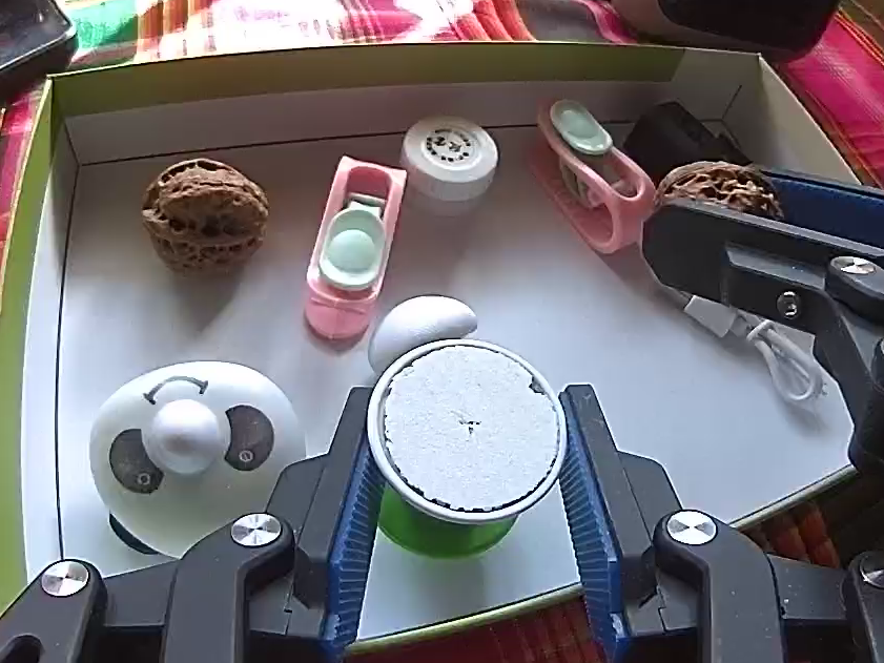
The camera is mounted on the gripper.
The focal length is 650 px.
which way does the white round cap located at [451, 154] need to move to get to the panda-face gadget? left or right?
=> Left.
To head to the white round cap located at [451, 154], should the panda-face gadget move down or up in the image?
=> Up.
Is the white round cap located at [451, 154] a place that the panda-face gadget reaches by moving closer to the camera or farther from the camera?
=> Farther.
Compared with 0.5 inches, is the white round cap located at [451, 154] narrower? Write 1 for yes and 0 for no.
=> 0
